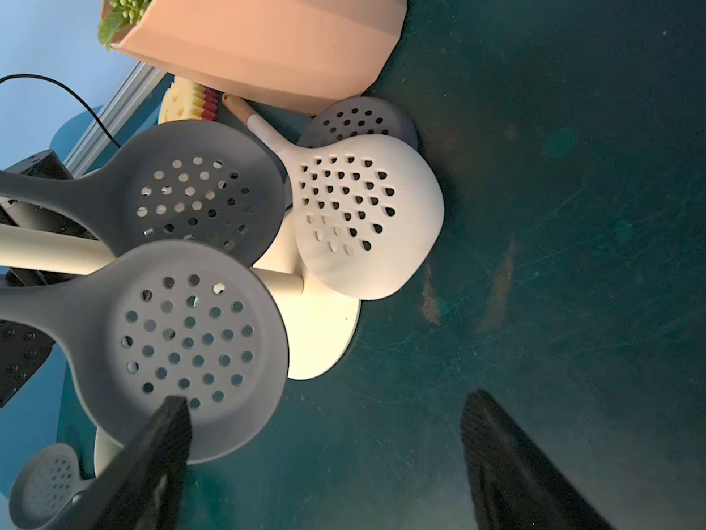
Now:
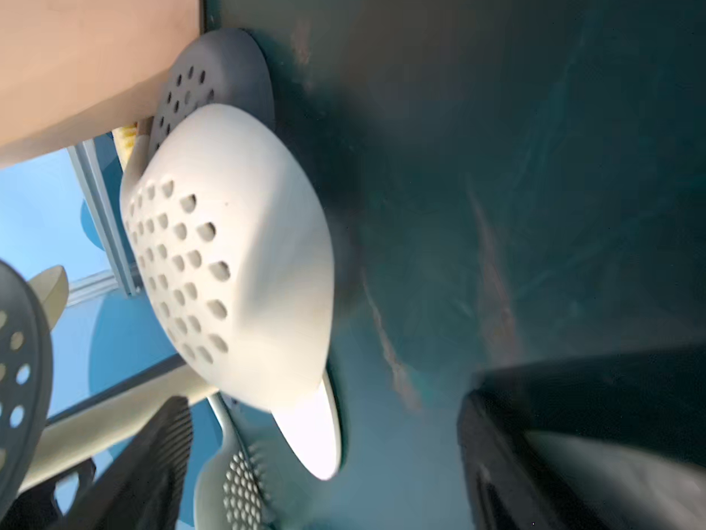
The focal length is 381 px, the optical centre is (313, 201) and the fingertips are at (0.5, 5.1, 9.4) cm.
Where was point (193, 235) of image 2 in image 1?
[377, 190]
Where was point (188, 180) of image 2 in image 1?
[383, 165]
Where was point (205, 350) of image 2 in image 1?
[350, 247]
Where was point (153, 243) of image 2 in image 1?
[337, 184]
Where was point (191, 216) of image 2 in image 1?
[380, 181]
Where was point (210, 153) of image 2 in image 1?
[398, 159]
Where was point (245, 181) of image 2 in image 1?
[417, 186]
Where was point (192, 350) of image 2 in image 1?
[338, 245]
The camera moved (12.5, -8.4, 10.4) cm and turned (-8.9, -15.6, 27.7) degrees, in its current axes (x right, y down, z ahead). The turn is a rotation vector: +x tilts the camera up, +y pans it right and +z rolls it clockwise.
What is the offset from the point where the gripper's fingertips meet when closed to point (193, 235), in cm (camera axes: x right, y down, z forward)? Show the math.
In image 1: (377, 190)
Lens distortion: small
With the camera's turn undone = (377, 190) rotated by (8.9, 15.6, -27.7) degrees = (461, 70)
Parallax in x = 461 - 193 = 268 px
Pixels from centre = 461 - 313 = 148 px
Depth = (focal length · move right - pixels from centre · move ahead) / parallax = (381 · 12.5 - 148 · 10.4) / 268 = (4762.5 - 1539.2) / 268 = 3223.3 / 268 = 12.0 cm
Right of the camera = (x - centre x) · depth / focal length = (193 - 313) · 12.0 / 381 = -3.8 cm
Down from the camera = (y - centre y) · depth / focal length = (235 - 201) · 12.0 / 381 = 1.1 cm
Offset = (right, down, depth) - fingertips = (-3.8, 1.1, 12.0) - (0.5, 5.1, 9.4) = (-4.3, -4.0, 2.6) cm
Is that point where the fingertips would close? no
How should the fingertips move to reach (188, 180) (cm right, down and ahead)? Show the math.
In image 1: (383, 165)
Lens distortion: small
With the camera's turn undone = (383, 165) rotated by (8.9, 15.6, -27.7) degrees = (455, 41)
Parallax in x = 455 - 188 = 267 px
Pixels from centre = 455 - 313 = 142 px
Depth = (focal length · move right - pixels from centre · move ahead) / parallax = (381 · 12.5 - 142 · 10.4) / 267 = (4762.5 - 1476.8) / 267 = 3285.7 / 267 = 12.3 cm
Right of the camera = (x - centre x) · depth / focal length = (188 - 313) · 12.3 / 381 = -4.0 cm
Down from the camera = (y - centre y) · depth / focal length = (180 - 201) · 12.3 / 381 = -0.7 cm
Offset = (right, down, depth) - fingertips = (-4.0, -0.7, 12.3) - (0.5, 5.1, 9.4) = (-4.5, -5.8, 2.9) cm
Is that point where the fingertips would close? no
